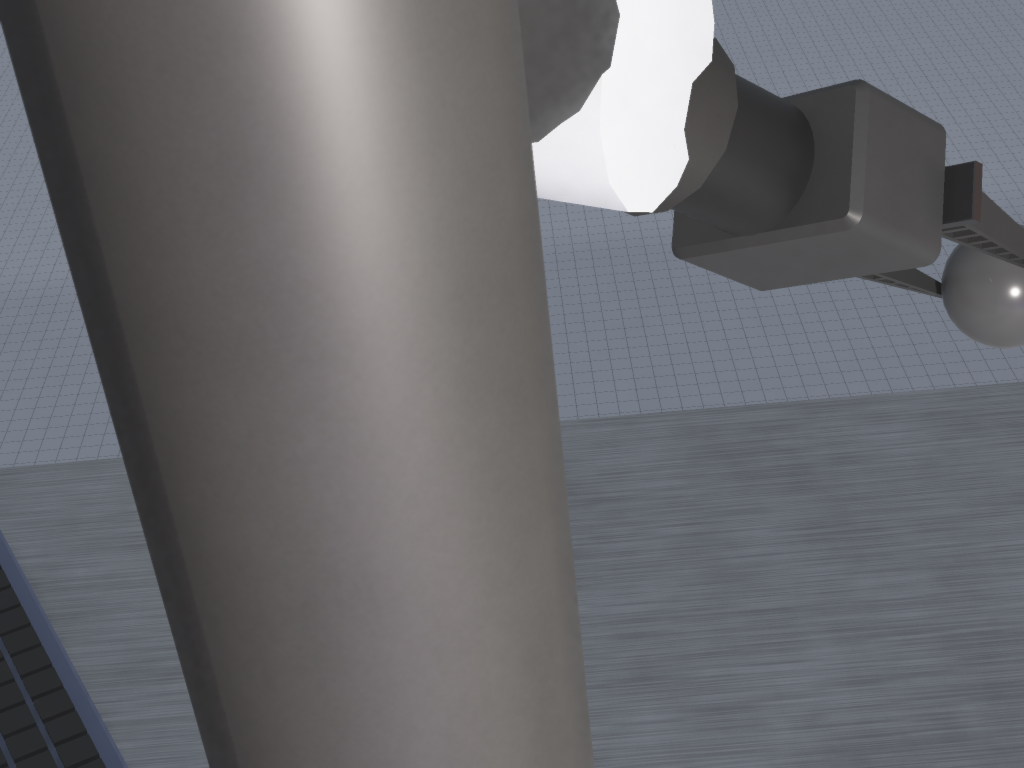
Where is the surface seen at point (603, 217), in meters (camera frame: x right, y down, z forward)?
(0.143, -0.259, 2.664)

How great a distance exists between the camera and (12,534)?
3.191 ft

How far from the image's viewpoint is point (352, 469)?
24.2 centimetres

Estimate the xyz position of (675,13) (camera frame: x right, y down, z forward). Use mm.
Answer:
(53, -119, 550)

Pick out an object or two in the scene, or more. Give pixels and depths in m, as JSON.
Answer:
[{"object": "ball", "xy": [984, 297], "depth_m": 0.754}]

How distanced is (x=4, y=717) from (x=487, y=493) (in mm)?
624

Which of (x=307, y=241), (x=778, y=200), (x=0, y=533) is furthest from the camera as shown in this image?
(x=0, y=533)

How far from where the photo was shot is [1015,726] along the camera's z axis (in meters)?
0.78

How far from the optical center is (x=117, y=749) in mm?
797

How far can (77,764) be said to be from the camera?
785 mm

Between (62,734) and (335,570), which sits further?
(62,734)

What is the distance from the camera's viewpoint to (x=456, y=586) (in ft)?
0.85

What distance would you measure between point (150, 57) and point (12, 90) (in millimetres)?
3298

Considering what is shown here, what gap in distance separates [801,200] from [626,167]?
12.3cm

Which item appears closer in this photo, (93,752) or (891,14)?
(93,752)

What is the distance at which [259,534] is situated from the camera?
0.816 ft

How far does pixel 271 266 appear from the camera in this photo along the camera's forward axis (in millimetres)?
223

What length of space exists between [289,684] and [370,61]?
0.340 feet
